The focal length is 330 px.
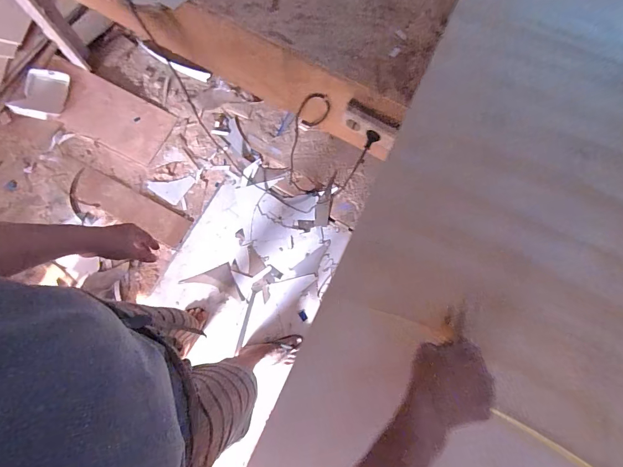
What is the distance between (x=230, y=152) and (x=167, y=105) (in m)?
0.37

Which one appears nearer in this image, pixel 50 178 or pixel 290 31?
pixel 290 31

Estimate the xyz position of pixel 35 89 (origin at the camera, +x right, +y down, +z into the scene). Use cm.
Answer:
(-115.7, -60.1, 138.9)

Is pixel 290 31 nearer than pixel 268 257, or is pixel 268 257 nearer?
pixel 290 31

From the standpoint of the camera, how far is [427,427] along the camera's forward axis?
0.38 meters

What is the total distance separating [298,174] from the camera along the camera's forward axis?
144.4cm

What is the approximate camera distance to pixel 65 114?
1.42 m

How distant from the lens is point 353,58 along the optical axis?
0.70 m

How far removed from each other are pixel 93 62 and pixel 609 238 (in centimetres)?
189.1

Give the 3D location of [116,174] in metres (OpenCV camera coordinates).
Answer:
(-0.838, -0.255, 1.426)

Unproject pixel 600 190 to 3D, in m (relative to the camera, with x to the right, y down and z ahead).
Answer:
(0.477, -0.072, 0.551)

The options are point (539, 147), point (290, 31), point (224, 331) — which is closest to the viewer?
point (539, 147)

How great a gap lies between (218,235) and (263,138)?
18.56 inches

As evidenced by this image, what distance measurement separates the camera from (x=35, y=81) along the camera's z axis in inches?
54.83

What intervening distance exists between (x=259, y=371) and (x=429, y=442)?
3.072 feet

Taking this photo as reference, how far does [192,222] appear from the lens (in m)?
1.41

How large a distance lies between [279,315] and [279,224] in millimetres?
376

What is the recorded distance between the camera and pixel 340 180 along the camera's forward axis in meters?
1.43

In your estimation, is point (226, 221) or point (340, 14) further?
point (226, 221)

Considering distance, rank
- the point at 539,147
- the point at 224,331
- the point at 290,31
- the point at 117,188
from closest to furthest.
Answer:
the point at 539,147 < the point at 290,31 < the point at 224,331 < the point at 117,188

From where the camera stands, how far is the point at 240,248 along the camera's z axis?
4.552 feet

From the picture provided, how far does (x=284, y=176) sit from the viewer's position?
4.744ft

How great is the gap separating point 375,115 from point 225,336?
0.98 metres
